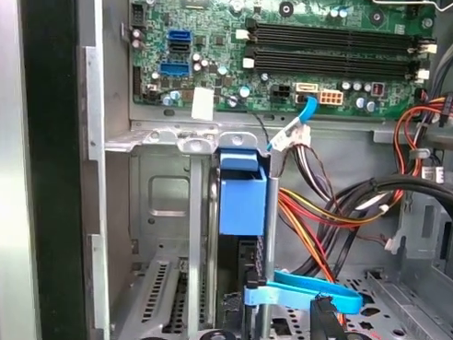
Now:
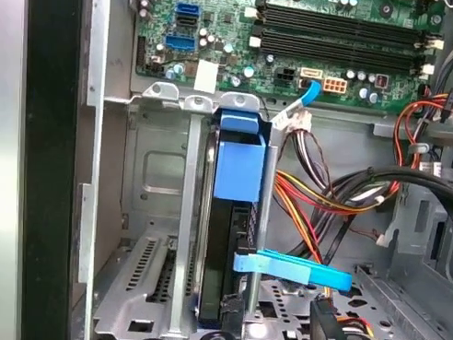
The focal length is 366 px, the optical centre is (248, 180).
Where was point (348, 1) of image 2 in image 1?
[338, 13]
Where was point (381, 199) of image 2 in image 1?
[386, 208]
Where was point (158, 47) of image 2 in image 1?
[154, 76]
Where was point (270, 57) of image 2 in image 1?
[264, 76]
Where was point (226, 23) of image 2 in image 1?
[219, 45]
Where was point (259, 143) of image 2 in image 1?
[259, 177]
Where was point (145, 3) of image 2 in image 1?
[136, 34]
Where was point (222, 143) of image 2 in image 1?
[223, 181]
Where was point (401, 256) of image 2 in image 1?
[410, 261]
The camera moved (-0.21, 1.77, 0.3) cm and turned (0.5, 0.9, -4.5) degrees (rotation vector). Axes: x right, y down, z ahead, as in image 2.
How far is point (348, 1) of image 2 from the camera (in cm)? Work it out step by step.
In image 1: (338, 13)
Lens distortion: small
With the camera's turn undone = (338, 13) rotated by (-0.5, -0.9, 4.5) degrees = (344, 25)
Shift in y = 25 - 1 = 24 px
Pixels from centre = 25 - 180 = -155 px
Depth = (focal length * move down - pixels from centre * move ahead) / shift = (366 * 1.77 - (-155) * 0.3) / 24 = (647.82 - (-46.5)) / 24 = 694.32 / 24 = 28.9 cm
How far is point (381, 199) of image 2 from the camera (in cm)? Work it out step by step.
In image 1: (386, 208)
Lens distortion: small
With the camera's turn undone = (386, 208) rotated by (-0.5, -0.9, 4.5) degrees = (377, 222)
Shift in y = 222 - 199 = 23 px
Pixels from centre = 222 - 180 = 42 px
Depth = (focal length * move down - pixels from centre * move ahead) / shift = (366 * 1.77 - 42 * 0.3) / 23 = (647.82 - 12.6) / 23 = 635.22 / 23 = 27.6 cm
